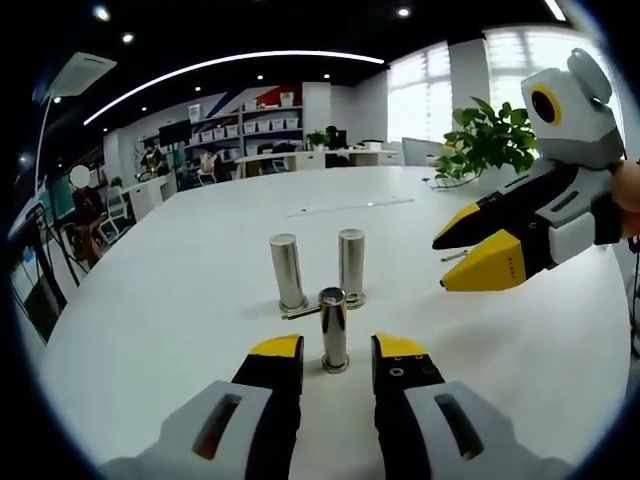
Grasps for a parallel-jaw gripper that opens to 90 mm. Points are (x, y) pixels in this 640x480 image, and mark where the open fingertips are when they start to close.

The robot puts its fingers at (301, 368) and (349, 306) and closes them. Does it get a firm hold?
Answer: Yes

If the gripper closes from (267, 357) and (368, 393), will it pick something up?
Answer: No

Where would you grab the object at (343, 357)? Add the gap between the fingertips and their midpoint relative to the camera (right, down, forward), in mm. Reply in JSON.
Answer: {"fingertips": [[317, 373], [344, 305]], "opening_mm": 52, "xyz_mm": [0, 52, 111]}

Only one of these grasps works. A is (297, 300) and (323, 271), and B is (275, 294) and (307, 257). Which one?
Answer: B

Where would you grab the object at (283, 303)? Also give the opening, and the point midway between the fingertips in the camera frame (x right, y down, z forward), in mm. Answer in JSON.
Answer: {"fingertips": [[273, 293], [300, 256]], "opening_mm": 53, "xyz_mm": [-35, 23, 164]}

